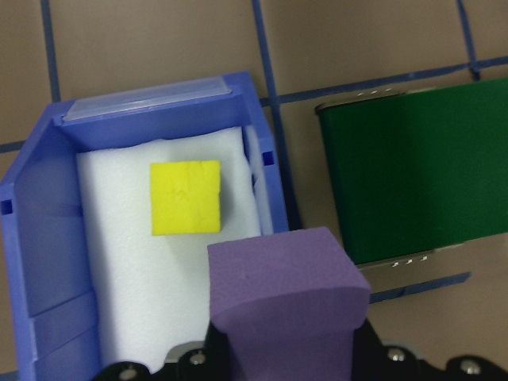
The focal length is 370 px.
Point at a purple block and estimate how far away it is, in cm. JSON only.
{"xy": [290, 297], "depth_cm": 12.1}
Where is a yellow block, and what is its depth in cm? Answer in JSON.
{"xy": [186, 186], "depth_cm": 32.0}
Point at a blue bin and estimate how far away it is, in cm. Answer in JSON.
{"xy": [43, 224], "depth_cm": 29.8}
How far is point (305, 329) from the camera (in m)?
0.124
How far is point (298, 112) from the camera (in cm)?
41.8
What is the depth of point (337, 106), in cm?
35.1
